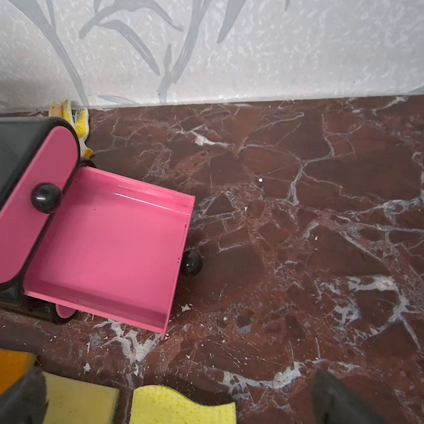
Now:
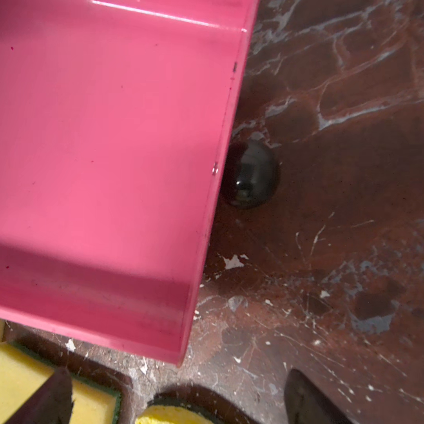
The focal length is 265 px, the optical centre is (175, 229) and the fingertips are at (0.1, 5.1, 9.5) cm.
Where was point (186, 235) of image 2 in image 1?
[165, 288]
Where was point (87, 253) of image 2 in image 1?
[121, 294]
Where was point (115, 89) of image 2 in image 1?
[138, 228]
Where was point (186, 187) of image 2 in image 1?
[166, 268]
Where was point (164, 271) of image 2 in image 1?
[155, 306]
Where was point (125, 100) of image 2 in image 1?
[142, 233]
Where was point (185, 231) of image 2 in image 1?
[164, 286]
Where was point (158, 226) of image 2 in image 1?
[154, 283]
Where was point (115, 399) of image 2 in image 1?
[118, 389]
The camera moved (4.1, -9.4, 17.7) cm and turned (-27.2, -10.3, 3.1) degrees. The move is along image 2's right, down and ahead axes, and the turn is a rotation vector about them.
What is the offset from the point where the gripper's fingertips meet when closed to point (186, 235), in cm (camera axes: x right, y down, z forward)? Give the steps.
In image 1: (165, 288)
Lens distortion: small, but non-square pixels can throw off triangulation
Depth by eye: about 14.4 cm
Right of the camera = (x - centre x) * depth / focal length = (186 - 175) * 14.4 / 265 = 0.6 cm
Down from the camera = (y - centre y) * depth / focal length = (235 - 229) * 14.4 / 265 = 0.3 cm
From the fingertips = (right, down, depth) - fingertips = (0.6, 0.3, 14.4) - (0.1, 5.1, 9.5) = (0.5, -4.8, 4.9) cm
Between the fingers? no
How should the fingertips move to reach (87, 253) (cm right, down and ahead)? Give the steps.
In image 1: (121, 294)
Lens distortion: small, but non-square pixels can throw off triangulation
Depth by eye: about 14.7 cm
Right of the camera = (x - centre x) * depth / focal length = (87 - 175) * 14.7 / 265 = -4.9 cm
Down from the camera = (y - centre y) * depth / focal length = (253 - 229) * 14.7 / 265 = 1.3 cm
From the fingertips = (right, down, depth) - fingertips = (-4.9, 1.3, 14.7) - (0.1, 5.1, 9.5) = (-5.0, -3.8, 5.2) cm
Between the fingers? no
